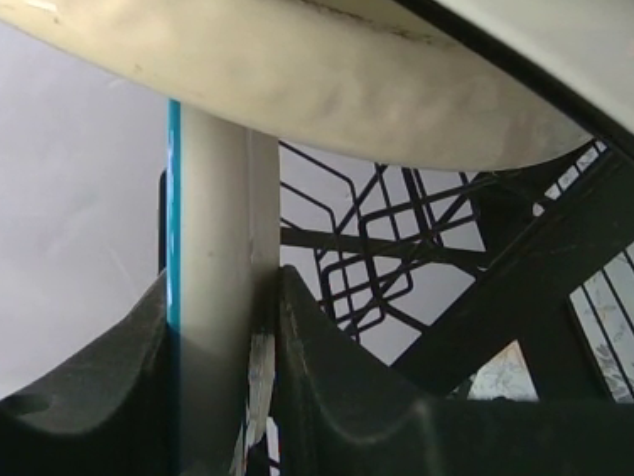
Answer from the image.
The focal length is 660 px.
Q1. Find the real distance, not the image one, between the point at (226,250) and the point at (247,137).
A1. 2 cm.

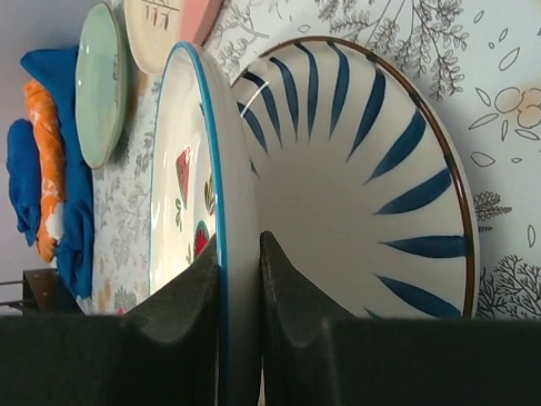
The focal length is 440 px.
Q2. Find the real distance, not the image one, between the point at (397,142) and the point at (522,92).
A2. 5 cm.

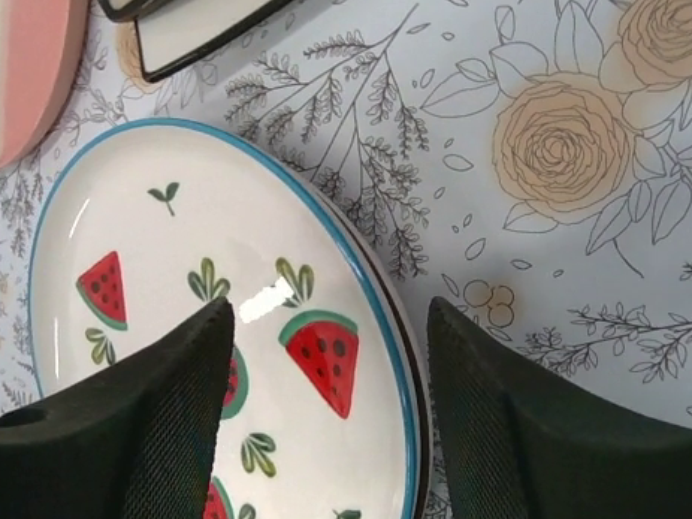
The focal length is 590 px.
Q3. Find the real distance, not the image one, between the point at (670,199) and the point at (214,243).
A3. 15 cm.

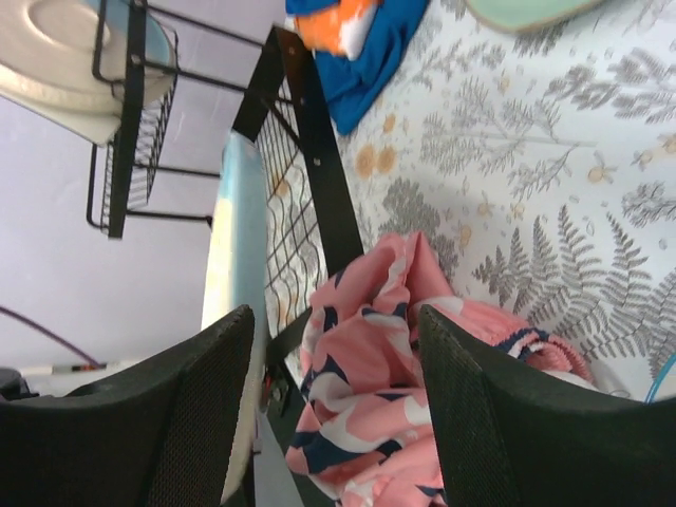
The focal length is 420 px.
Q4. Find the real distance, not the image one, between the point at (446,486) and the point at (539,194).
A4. 23 cm.

